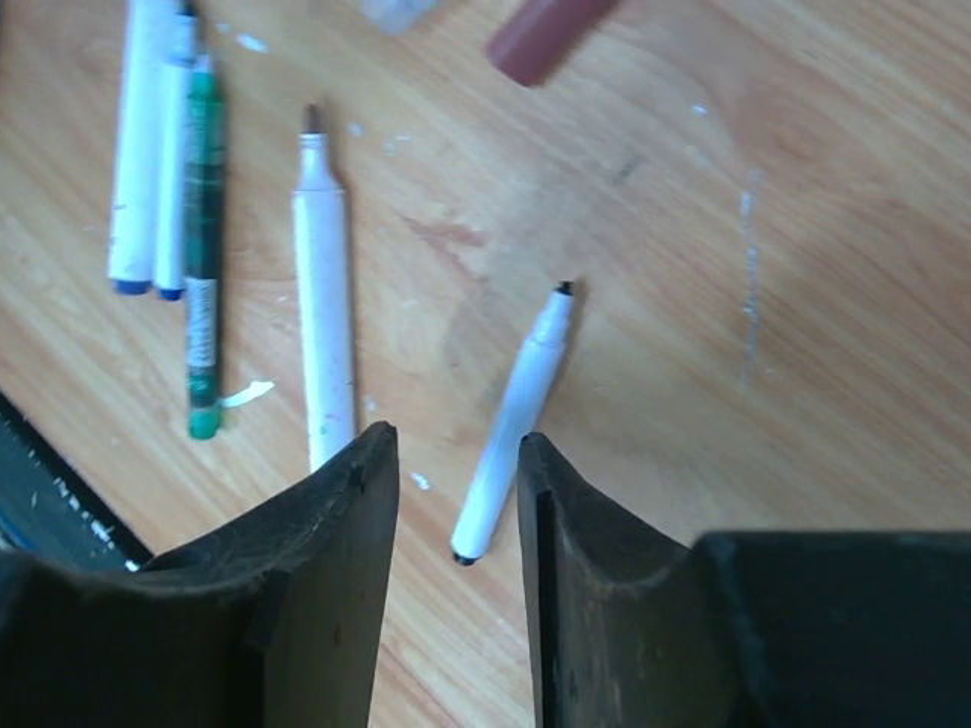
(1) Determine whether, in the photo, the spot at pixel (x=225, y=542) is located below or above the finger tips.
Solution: below
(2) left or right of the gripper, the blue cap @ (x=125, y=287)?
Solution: left
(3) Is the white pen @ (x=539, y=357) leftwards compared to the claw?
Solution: no
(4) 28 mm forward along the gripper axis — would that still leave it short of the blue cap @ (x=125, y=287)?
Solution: yes
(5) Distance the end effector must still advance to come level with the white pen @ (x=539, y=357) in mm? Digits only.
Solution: 14
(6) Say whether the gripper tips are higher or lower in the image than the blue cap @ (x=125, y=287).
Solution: lower
